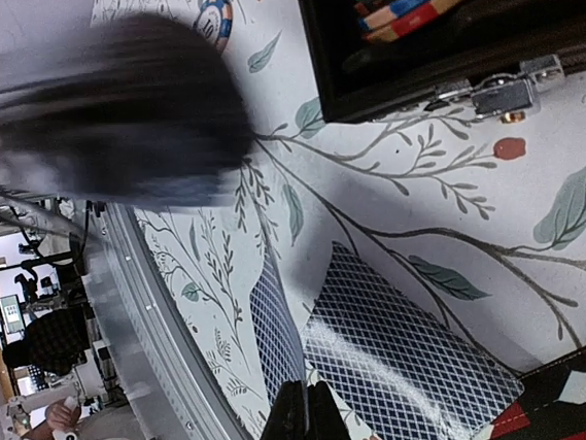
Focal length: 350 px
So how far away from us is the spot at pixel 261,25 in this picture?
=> About 14.6 centimeters
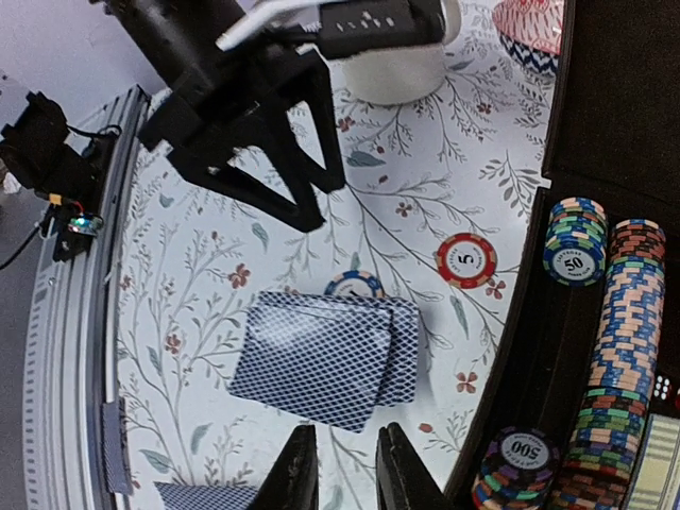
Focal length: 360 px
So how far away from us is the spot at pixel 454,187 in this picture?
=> About 25.7 centimeters
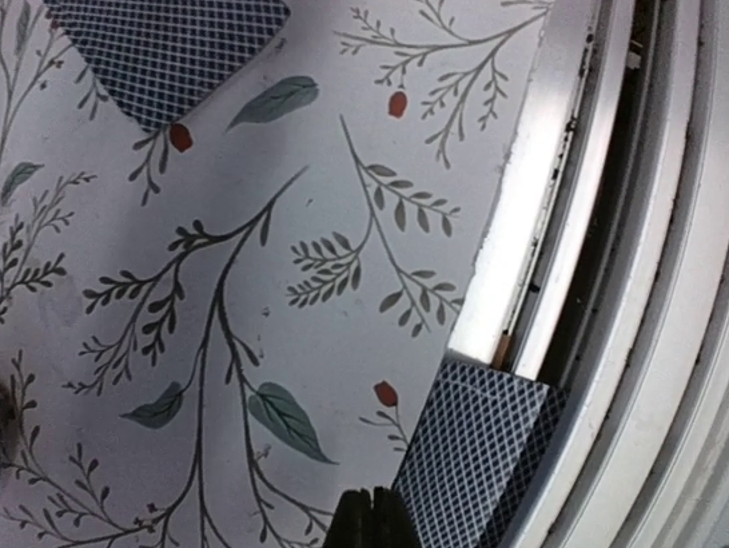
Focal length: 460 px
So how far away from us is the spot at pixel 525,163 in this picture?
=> About 14.0 centimeters
